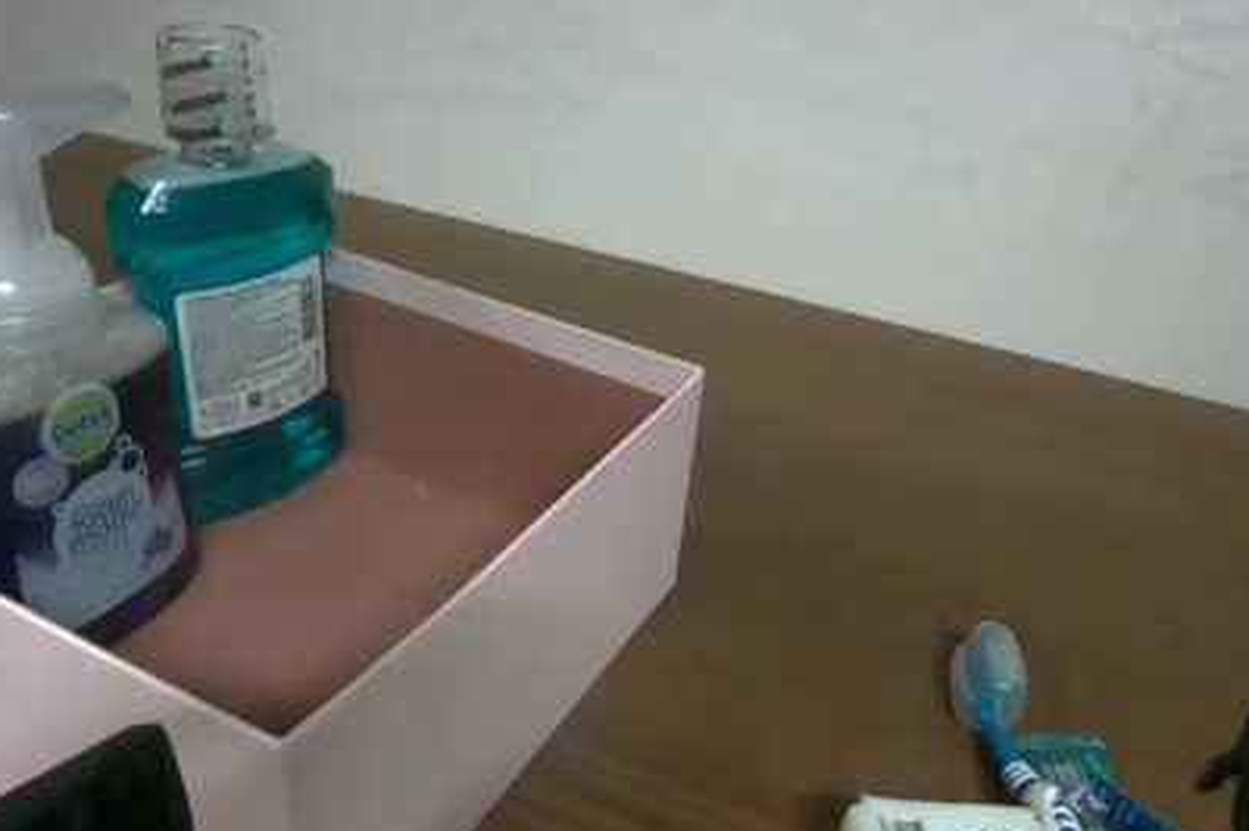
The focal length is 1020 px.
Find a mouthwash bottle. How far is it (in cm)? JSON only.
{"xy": [220, 210], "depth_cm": 32.5}
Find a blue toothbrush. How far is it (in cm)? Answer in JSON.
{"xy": [988, 673], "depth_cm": 33.0}
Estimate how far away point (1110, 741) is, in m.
0.336
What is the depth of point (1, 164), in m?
0.246
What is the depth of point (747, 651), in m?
0.356
